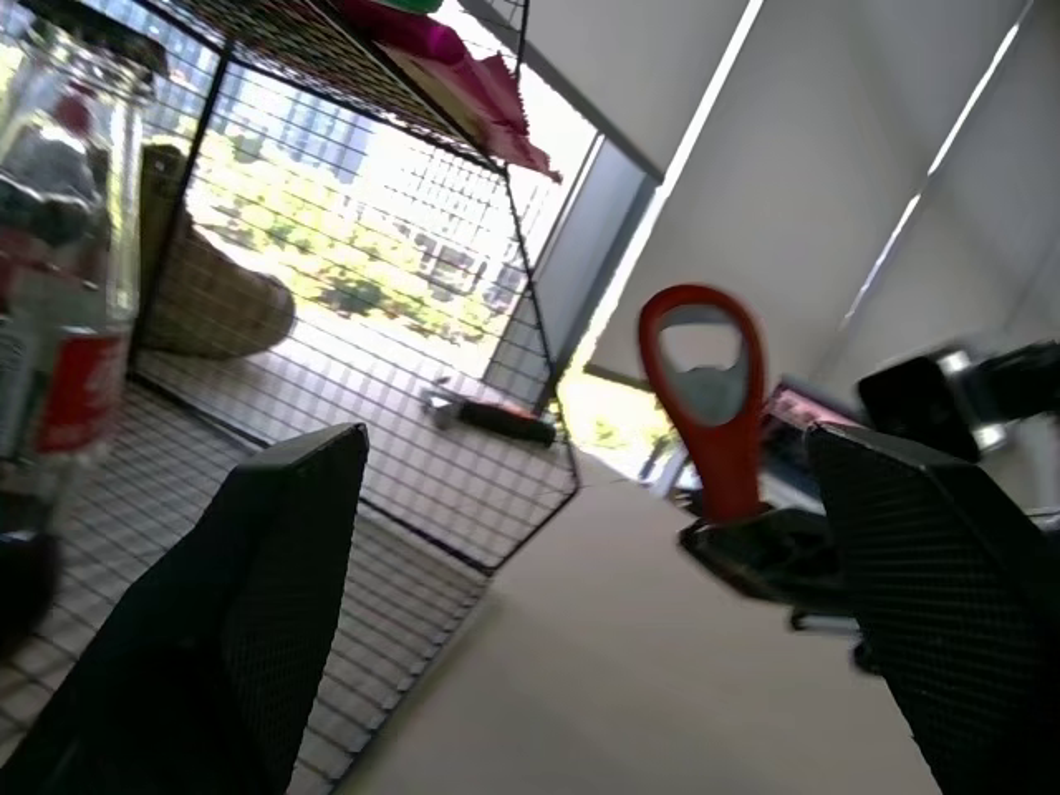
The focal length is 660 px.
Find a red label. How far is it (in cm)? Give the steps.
Pixel: (90, 365)
Edges: (71, 450), (99, 338)
Apparent span = √((99 - 71)² + (450 - 338)²) = 115 px
Real span ≈ 3.1 cm
Depth = focal length · real span / apparent span = 660 · 3.1 / 115 = 17.8 cm
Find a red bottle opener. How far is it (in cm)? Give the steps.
Pixel: (713, 404)
Edges: (679, 286), (755, 514)
Apparent span = √((755 - 679)² + (514 - 286)²) = 240 px
Real span ≈ 7.0 cm
Depth = focal length · real span / apparent span = 660 · 7.0 / 240 = 19.2 cm
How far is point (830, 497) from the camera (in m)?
0.091
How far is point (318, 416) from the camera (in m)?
0.477
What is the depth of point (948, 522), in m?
0.069
